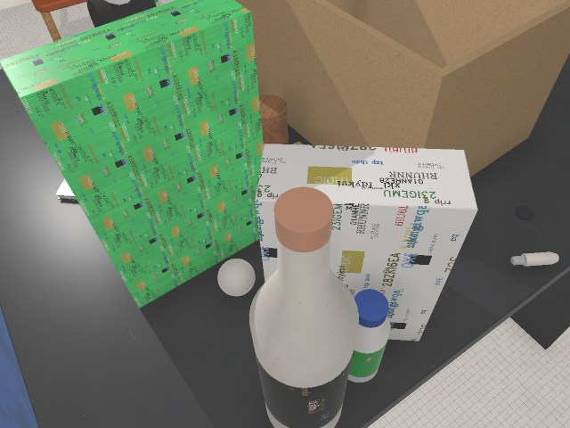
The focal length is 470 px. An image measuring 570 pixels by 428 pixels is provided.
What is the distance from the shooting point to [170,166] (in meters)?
0.43

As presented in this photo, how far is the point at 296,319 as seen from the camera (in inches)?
11.25

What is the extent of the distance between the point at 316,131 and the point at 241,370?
13.72 inches

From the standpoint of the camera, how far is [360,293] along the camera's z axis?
0.41 meters

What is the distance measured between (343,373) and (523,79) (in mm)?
421

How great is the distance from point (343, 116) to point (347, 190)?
10.90 inches

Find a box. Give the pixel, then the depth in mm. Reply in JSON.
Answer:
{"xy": [155, 135], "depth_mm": 399}

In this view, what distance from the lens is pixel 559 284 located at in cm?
120.8

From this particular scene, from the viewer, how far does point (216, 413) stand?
0.47 meters

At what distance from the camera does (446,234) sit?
0.36 metres

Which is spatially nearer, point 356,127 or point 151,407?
point 151,407

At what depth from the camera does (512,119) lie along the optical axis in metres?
0.62

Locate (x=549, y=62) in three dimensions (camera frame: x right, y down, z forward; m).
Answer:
(0.322, -0.184, 0.574)

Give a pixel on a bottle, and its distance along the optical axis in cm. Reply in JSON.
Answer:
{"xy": [304, 318], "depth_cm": 28.4}

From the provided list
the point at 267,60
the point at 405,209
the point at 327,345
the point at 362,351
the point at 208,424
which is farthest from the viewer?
the point at 267,60

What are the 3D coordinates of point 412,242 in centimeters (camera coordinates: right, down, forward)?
(10.1, 2.3, 37.1)

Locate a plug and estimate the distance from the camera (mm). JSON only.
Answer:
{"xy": [535, 259], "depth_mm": 552}

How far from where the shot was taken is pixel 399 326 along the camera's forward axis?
48.4 centimetres

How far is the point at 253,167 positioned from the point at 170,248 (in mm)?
124
